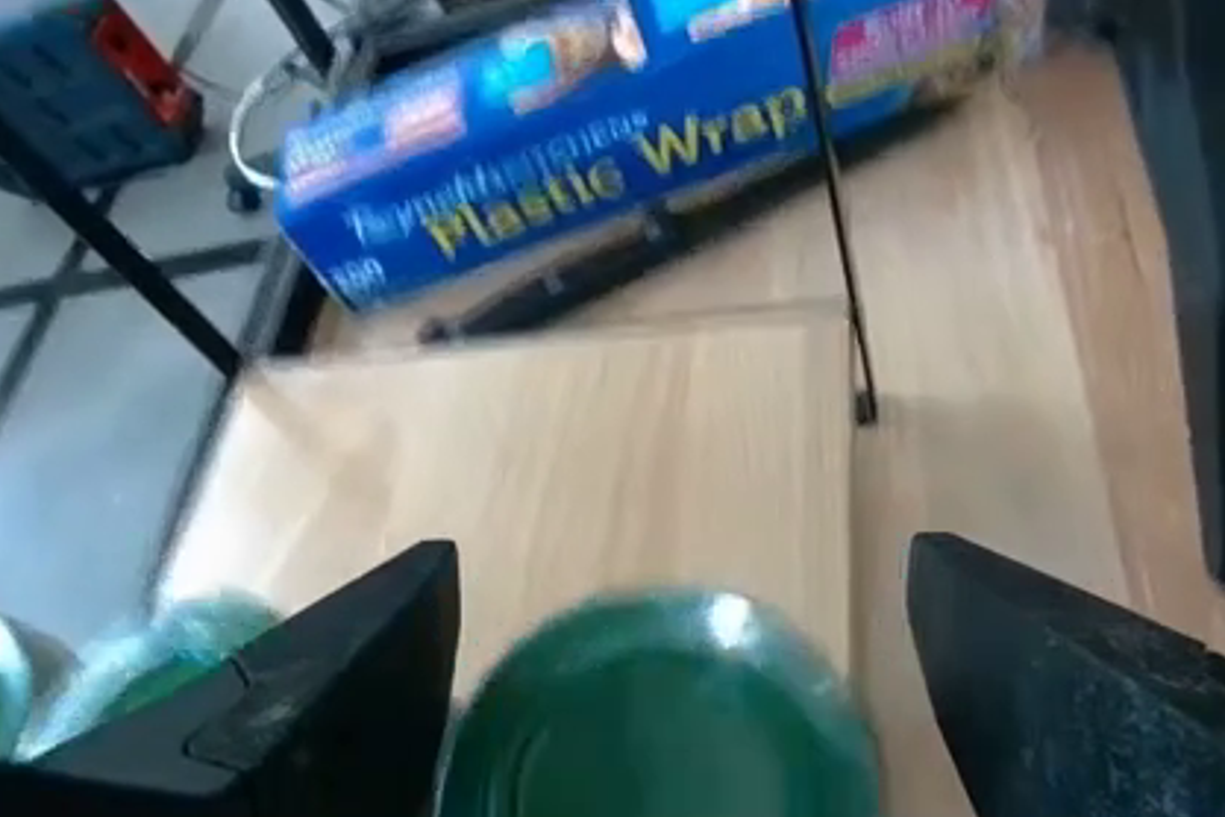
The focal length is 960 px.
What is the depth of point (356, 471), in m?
0.28
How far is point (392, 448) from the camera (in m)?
0.28
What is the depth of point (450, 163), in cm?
33.6
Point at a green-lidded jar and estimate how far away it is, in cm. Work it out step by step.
Position in the image: (157, 656)
Opposite edges: (42, 709), (265, 605)
Size in pixels = sqrt((265 - 42)^2 + (709 - 605)^2) = 246 px
Actual size: about 3.2 cm
Depth = focal length * actual size / size in pixels = 960 * 3.2 / 246 = 12.5 cm
